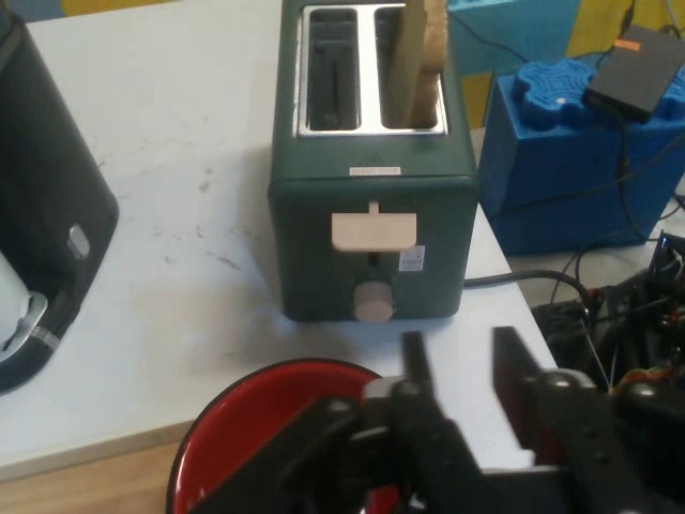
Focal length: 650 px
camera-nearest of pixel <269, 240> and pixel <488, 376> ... pixel <488, 376>
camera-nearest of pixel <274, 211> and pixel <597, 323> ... pixel <274, 211>
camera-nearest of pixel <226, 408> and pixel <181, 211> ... pixel <226, 408>
